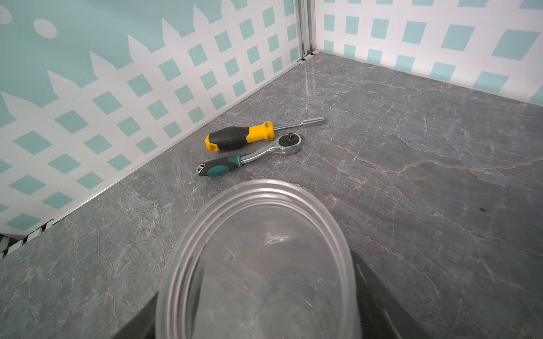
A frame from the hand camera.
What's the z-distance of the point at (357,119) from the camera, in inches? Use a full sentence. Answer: Measured from the camera, the point at (357,119) is 11.0 in away.
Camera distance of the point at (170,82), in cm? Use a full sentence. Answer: The distance between the lens and the point at (170,82) is 37.3 cm.
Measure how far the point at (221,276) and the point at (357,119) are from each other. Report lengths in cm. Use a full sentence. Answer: The distance from the point at (221,276) to the point at (357,119) is 27.1 cm.
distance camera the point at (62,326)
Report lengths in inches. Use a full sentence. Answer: From the viewpoint of this photo, the point at (62,326) is 7.9 in away.
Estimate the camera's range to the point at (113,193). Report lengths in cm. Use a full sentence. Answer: Seen from the camera, the point at (113,193) lies at a depth of 31.2 cm.
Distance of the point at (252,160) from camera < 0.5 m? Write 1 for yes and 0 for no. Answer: 1
